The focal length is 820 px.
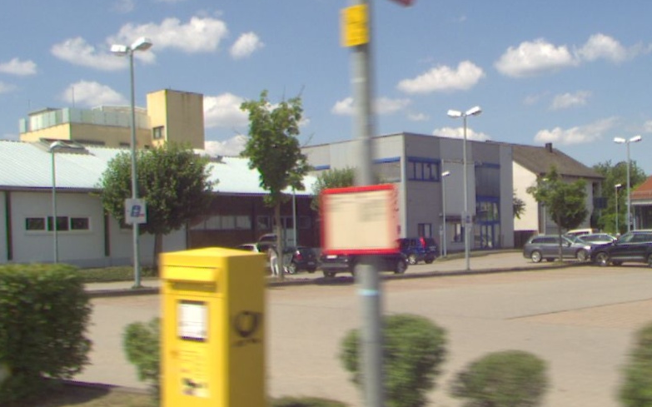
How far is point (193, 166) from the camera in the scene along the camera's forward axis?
140ft

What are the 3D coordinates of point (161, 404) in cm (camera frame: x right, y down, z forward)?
(-114, 137, 585)

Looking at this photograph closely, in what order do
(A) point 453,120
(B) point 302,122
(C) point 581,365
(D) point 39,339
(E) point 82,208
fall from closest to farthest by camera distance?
(D) point 39,339
(C) point 581,365
(B) point 302,122
(A) point 453,120
(E) point 82,208

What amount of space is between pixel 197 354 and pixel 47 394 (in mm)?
3015

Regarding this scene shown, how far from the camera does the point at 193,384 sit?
4791 mm

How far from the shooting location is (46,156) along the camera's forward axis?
4820cm

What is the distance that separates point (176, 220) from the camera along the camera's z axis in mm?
41086

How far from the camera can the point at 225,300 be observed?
4.67 metres

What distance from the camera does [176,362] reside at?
16.0 ft

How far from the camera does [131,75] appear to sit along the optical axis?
22583 millimetres

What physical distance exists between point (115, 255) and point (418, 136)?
27.7m

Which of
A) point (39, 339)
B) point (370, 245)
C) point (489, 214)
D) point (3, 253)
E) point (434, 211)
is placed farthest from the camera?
point (489, 214)

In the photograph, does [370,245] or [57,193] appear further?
[57,193]

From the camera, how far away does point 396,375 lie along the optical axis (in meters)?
4.96

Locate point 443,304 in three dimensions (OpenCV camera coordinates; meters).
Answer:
(2.68, 2.19, 18.19)

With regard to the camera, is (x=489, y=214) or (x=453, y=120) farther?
(x=489, y=214)

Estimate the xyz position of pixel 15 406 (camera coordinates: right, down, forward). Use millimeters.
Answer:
(-2579, 1647, 7061)

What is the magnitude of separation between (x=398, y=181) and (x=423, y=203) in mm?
2788

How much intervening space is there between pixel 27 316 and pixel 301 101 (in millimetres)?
19806

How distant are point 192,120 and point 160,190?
36581 millimetres

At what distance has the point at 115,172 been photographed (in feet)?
136

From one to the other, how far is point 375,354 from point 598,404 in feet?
11.4

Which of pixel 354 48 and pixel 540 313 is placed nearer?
pixel 354 48
